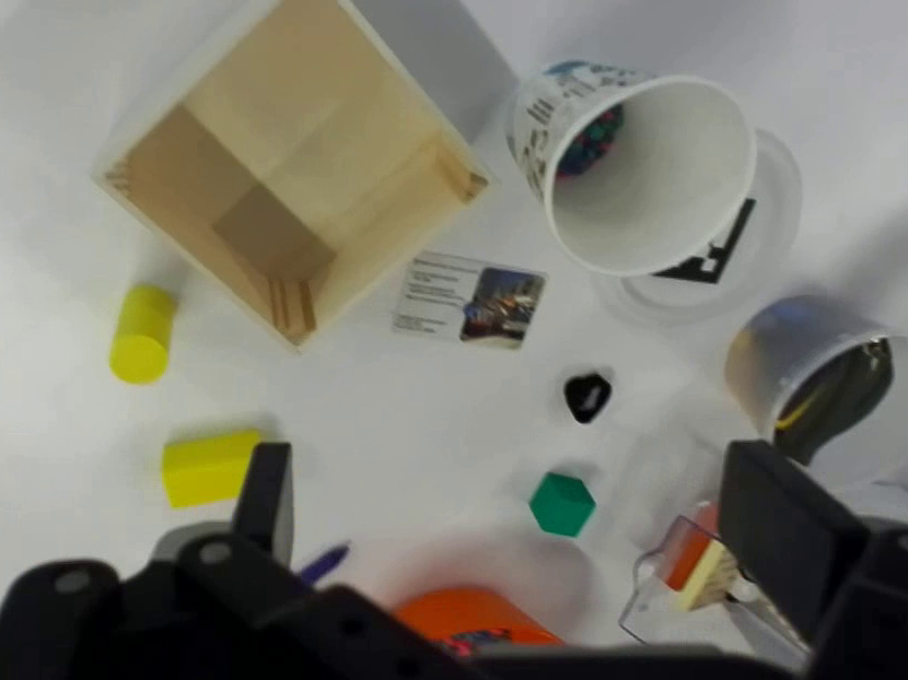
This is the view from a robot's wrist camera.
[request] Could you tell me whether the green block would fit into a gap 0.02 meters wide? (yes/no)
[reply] no
